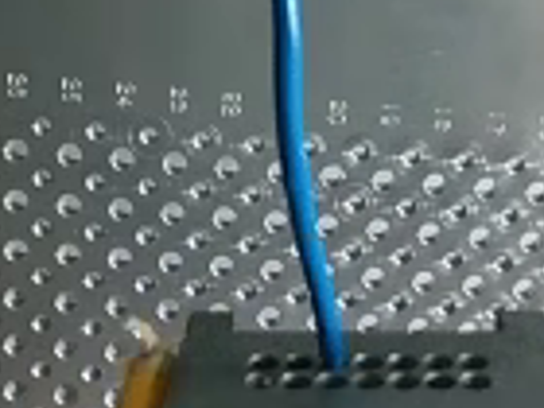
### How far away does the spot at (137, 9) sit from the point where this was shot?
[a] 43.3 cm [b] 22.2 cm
[a] 43.3 cm

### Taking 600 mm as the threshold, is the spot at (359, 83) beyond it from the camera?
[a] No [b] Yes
[a] No

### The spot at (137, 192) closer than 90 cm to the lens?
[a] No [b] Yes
[b] Yes

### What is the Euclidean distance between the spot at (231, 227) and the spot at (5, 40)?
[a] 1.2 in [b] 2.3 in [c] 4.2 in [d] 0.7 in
[c] 4.2 in

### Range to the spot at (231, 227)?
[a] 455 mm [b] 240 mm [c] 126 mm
[a] 455 mm

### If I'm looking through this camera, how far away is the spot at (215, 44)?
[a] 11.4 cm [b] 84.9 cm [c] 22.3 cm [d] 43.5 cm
[d] 43.5 cm

